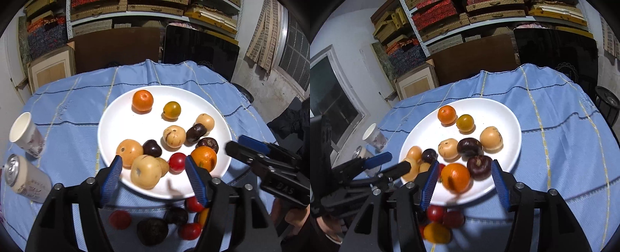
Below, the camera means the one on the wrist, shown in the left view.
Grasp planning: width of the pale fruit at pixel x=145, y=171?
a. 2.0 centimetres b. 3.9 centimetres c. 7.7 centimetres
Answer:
b. 3.9 centimetres
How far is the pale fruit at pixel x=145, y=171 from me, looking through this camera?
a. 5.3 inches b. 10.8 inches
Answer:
a. 5.3 inches
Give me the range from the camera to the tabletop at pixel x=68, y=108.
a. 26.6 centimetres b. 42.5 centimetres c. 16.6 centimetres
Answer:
a. 26.6 centimetres
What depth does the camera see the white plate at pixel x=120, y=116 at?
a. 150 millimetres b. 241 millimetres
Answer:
b. 241 millimetres
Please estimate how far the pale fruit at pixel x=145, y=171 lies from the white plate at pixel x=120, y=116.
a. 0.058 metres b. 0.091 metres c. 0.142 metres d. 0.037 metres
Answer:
c. 0.142 metres
